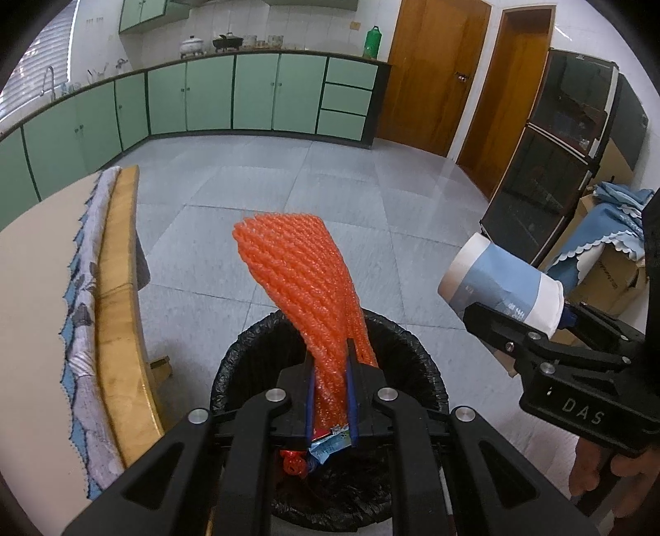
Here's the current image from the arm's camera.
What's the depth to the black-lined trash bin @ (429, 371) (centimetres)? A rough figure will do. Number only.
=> 35
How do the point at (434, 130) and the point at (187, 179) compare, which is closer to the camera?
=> point at (187, 179)
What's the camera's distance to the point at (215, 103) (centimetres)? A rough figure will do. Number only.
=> 153
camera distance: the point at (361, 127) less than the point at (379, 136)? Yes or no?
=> Yes
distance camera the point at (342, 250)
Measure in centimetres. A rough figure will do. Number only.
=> 95
